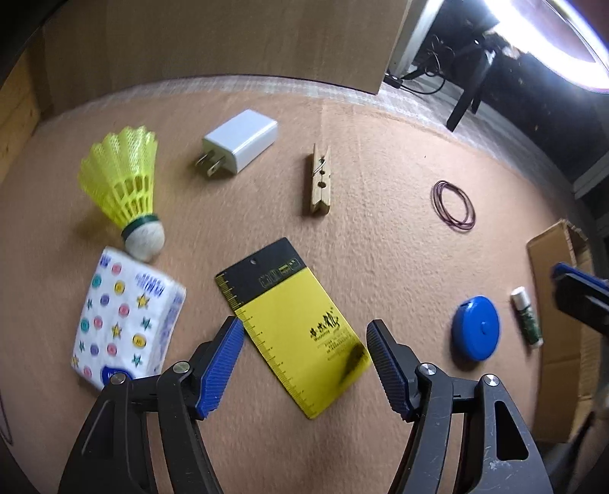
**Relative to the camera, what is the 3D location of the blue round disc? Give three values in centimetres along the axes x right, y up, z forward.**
12.3, -4.2, 13.2

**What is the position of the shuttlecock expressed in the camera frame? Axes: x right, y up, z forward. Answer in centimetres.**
-11.0, 5.1, 9.7

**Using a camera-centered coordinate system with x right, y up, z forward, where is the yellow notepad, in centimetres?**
-0.1, -4.3, 12.4

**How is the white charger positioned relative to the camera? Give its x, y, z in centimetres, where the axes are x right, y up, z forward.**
-4.4, 8.4, 14.1

